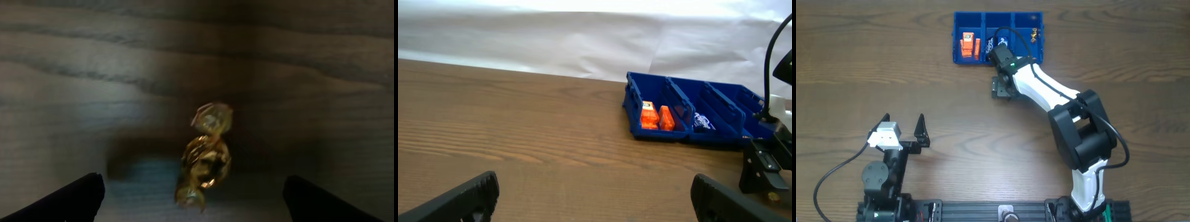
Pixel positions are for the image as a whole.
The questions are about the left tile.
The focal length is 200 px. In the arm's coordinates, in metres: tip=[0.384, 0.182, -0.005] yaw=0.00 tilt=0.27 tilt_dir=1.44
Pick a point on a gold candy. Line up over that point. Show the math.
Gold candy: pixel (206, 154)
Going straight down, the gripper lands at: (196, 173)
Error right in the picture ≈ 0.005 m
Error up in the picture ≈ 0.010 m
Picture right, in the arm's axes = (cos(yaw), sin(yaw)) = (cos(0.00), sin(0.00)) = (1.000, 0.000)
Picture up, in the arm's axes = (-sin(yaw), cos(yaw)) = (0.000, 1.000)
Move = error right × picture right + error up × picture up = 0.005 × (1.000, 0.000) + 0.010 × (0.000, 1.000) = (0.005, 0.010) m
Goal = tip + move = (0.384, 0.182) + (0.005, 0.010) = (0.389, 0.192) m
Length of the move = √(0.005² + 0.010²) = 0.011 m
Lined up before the move (within 0.02 m)? 0.011 < 0.02, so yes
